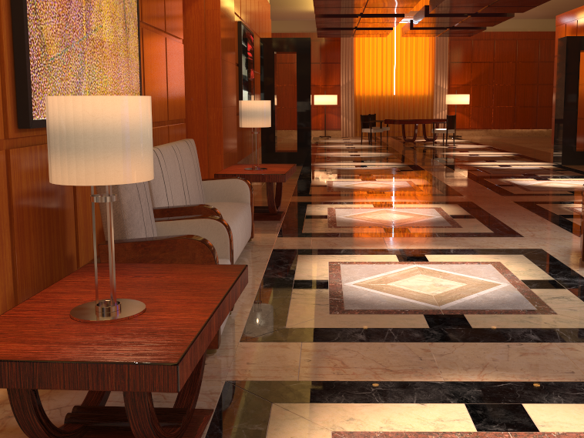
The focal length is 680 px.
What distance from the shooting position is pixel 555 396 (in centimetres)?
291

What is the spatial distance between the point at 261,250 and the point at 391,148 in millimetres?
12904

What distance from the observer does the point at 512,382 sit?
3059 mm

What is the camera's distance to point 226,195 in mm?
6062

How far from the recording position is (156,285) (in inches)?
107

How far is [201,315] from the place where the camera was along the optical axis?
233 cm

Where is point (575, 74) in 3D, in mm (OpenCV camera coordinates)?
(5479, -2800, 12922)

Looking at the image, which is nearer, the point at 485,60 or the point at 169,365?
the point at 169,365

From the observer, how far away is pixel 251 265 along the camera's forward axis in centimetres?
531

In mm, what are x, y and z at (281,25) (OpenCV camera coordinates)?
(-376, -6961, 24318)

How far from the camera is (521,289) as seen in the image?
4.53 m

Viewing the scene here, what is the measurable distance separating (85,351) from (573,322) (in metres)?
2.88

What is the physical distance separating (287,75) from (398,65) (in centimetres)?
402

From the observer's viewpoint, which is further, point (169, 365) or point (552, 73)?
point (552, 73)

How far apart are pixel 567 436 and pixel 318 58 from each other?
22810 mm

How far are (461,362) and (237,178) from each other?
3213mm

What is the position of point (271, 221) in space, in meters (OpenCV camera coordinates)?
(-0.21, 0.02, 7.25)

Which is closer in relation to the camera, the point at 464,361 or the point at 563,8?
the point at 464,361

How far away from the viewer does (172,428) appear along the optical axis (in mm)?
2496

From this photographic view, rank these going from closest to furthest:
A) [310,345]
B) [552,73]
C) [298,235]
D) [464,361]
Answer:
[464,361] < [310,345] < [298,235] < [552,73]

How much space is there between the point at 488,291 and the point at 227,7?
19.5 feet

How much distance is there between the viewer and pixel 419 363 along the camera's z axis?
3290mm

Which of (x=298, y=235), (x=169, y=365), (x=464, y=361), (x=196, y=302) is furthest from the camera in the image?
(x=298, y=235)
